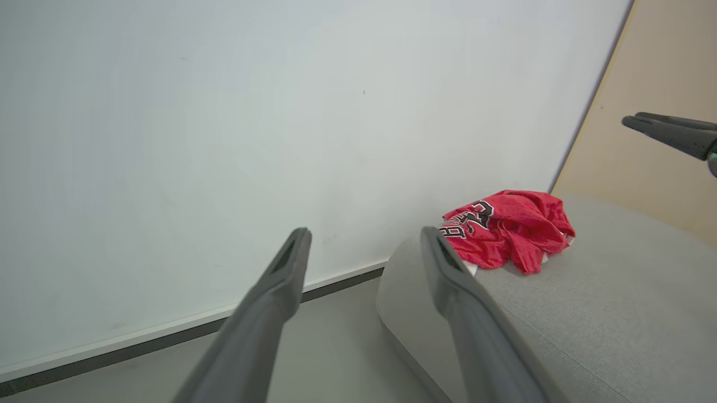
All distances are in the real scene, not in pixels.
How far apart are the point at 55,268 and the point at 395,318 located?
2.121ft

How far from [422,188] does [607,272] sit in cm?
52.2

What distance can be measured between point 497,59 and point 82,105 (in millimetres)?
991

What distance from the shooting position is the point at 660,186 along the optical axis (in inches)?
40.22

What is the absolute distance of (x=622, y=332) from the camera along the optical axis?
0.387m

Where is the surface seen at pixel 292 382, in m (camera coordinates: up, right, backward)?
(-0.378, -0.151, -0.600)

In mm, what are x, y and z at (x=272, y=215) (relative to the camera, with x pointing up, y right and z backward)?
(-7, -203, -636)

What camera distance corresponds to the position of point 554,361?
38.1cm

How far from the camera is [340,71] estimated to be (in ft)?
1.898

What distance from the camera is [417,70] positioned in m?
0.685

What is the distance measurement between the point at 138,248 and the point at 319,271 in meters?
0.436

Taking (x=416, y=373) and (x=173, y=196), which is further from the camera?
(x=416, y=373)

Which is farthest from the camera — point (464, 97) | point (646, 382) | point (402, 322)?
point (464, 97)

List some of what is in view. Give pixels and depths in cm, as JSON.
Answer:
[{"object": "sofa", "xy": [588, 313], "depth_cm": 41.7}, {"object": "beige panel", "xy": [661, 84], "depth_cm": 99.4}]

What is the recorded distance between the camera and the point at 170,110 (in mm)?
442

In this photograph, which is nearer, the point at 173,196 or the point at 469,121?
the point at 173,196

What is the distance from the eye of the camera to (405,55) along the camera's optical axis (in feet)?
2.126

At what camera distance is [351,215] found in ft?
2.556
